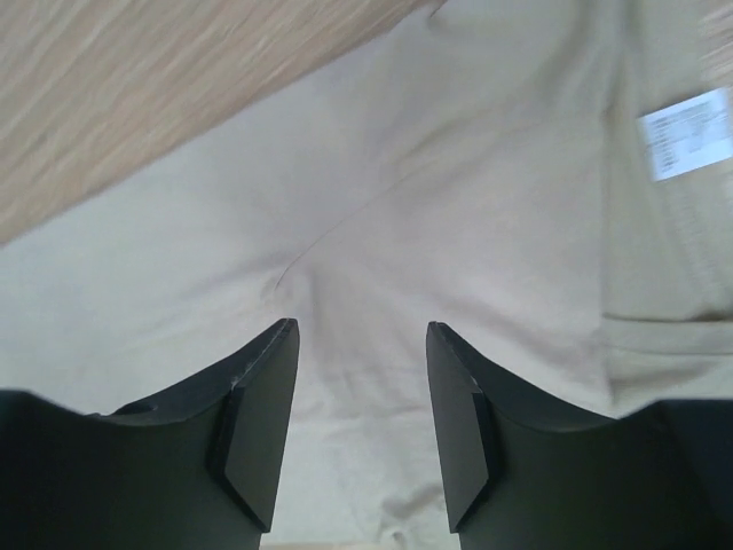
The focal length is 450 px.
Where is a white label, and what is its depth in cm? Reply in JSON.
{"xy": [687, 147], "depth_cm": 20.5}
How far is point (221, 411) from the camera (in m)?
0.075
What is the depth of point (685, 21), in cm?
18.9
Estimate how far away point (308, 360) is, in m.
0.318
